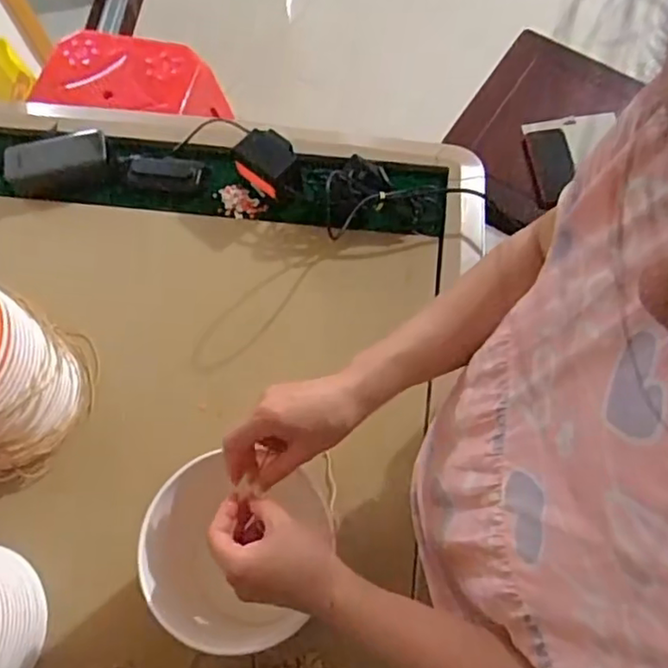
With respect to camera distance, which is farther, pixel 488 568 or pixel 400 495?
pixel 400 495

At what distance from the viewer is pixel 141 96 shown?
3.625ft

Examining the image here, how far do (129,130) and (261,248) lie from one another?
0.267 m

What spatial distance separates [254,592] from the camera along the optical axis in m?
0.454

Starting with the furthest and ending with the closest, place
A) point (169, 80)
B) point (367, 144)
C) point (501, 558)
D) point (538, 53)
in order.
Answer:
point (538, 53), point (169, 80), point (367, 144), point (501, 558)

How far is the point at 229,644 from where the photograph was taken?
0.486m

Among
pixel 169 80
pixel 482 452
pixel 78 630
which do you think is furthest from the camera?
pixel 169 80

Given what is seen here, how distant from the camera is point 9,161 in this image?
30.75 inches

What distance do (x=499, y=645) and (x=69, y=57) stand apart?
3.889ft

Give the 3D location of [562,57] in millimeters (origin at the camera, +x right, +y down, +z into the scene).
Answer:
(470, -569, 1268)

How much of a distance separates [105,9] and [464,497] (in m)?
2.127

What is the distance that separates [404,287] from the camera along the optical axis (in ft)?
2.539

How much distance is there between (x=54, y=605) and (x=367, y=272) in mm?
497

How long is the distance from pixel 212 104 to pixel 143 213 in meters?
0.451

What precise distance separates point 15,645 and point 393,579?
1.165ft

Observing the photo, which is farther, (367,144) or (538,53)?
(538,53)

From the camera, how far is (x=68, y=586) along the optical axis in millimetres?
623

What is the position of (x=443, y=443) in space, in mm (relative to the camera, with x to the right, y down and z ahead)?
(90, 90, 507)

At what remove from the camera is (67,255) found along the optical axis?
0.772m

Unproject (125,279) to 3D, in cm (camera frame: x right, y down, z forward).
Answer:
(-26.0, -6.8, 76.9)

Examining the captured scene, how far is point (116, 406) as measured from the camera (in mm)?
718

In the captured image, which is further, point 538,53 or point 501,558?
point 538,53

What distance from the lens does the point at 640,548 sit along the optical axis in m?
0.288
